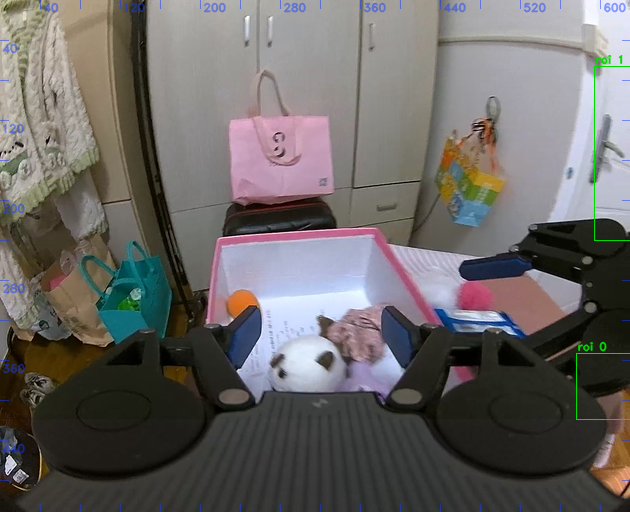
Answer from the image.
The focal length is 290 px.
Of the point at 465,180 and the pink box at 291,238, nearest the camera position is the pink box at 291,238.
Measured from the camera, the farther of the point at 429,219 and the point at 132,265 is the point at 429,219.
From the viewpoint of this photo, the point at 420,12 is 81.2 centimeters away.
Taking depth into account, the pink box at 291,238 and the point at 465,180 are 70.3 centimeters apart.
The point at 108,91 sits 72.2 centimeters from the camera.
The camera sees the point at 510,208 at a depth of 77.8 centimeters.
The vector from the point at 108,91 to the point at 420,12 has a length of 117.6 centimeters.
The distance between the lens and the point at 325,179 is 90.7 centimeters.
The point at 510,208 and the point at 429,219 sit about 51.2 centimeters from each other.
